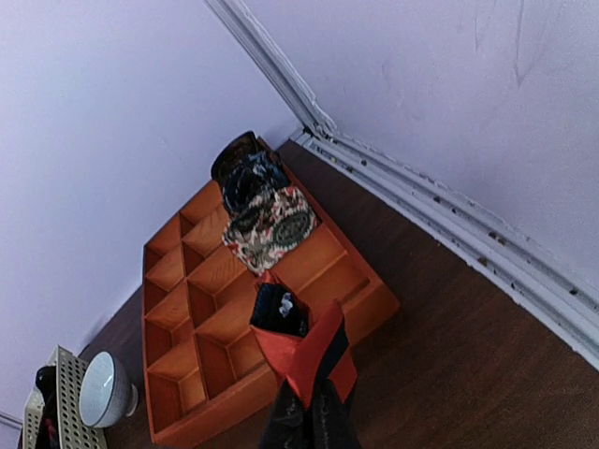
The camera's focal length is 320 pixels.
**Question:** distance from camera to the surface at (x=65, y=420)?
1: 63.9 cm
2: 13.9 cm
3: 6.5 cm
4: 29.9 cm
**Answer:** 4

**Question:** Estimate, in the real 3D scene, the distance from the surface at (x=65, y=420) to the surface at (x=133, y=181).
1: 9.5 cm
2: 39.2 cm
3: 19.3 cm
**Answer:** 2

**Question:** Camera-wise, the surface at (x=99, y=248) or the surface at (x=287, y=30), which is closer?
1: the surface at (x=287, y=30)
2: the surface at (x=99, y=248)
**Answer:** 1

**Question:** Find which of the surface at (x=264, y=326) and the surface at (x=282, y=176) lies farther from the camera.
1: the surface at (x=264, y=326)
2: the surface at (x=282, y=176)
**Answer:** 2

**Question:** In this picture, how far from the camera is the surface at (x=133, y=181)?
1: 89.2 cm
2: 47.5 cm
**Answer:** 2

**Question:** How far is the surface at (x=99, y=248) to the surface at (x=441, y=42)?
1: 36.5 cm
2: 58.8 cm
**Answer:** 2

**Question:** What distance is the surface at (x=441, y=42) from the camera at?
1: 17.6 cm
2: 10.0 cm
**Answer:** 1

**Question:** If you stretched a string from the surface at (x=264, y=326) straight to the surface at (x=287, y=30), how long would it be?
1: 37.3 cm
2: 58.1 cm
3: 90.4 cm
4: 140.7 cm
**Answer:** 1

